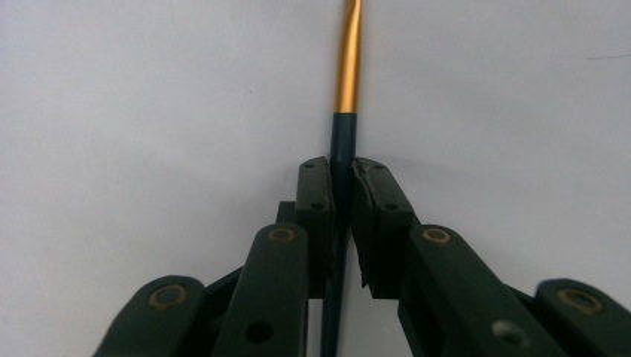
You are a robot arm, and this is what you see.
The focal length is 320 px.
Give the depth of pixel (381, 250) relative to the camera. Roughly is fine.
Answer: 7 centimeters
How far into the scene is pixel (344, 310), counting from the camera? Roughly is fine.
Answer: 11 centimeters
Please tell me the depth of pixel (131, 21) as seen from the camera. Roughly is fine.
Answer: 10 centimeters
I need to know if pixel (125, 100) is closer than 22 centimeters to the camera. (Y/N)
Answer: Y
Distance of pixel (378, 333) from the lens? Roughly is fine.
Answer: 12 centimeters
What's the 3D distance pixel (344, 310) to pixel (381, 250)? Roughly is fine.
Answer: 5 centimeters
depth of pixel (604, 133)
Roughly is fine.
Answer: 10 centimeters
